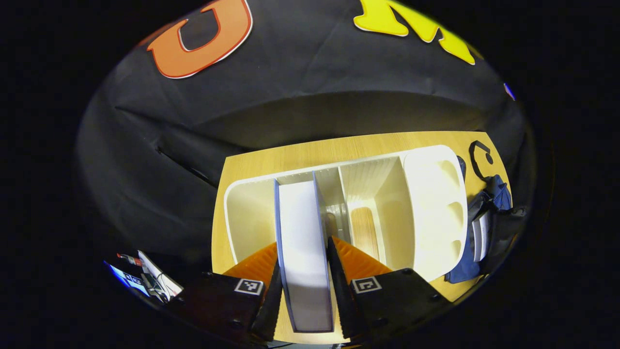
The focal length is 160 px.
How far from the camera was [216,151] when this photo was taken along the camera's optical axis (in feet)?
1.558

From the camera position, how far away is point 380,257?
0.256 m

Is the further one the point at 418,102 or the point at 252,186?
the point at 418,102

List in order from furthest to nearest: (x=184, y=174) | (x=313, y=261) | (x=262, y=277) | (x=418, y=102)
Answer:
(x=184, y=174)
(x=418, y=102)
(x=313, y=261)
(x=262, y=277)

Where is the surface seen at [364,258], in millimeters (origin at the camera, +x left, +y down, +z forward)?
(-40, 65, 89)

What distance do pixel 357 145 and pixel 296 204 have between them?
1.088ft

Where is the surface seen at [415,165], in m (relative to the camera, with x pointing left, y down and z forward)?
(-0.134, -0.017, 0.159)

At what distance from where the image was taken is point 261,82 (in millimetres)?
233

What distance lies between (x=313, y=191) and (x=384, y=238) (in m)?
0.254

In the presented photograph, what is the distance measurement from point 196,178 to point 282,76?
1.900 ft

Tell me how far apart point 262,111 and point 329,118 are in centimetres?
15.4

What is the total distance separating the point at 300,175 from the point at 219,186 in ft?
1.202

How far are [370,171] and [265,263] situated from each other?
0.168 metres

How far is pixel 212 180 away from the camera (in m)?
0.632

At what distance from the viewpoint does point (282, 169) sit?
0.402 meters

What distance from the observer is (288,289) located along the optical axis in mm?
80

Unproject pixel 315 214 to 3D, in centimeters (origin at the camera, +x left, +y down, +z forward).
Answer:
(-0.4, 3.1, 10.5)

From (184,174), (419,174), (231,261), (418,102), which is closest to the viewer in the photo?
(419,174)

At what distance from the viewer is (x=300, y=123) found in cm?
34.8

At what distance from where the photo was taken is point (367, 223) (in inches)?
11.58

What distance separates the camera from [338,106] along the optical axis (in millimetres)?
291

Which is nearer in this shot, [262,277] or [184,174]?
[262,277]

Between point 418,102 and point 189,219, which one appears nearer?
point 418,102
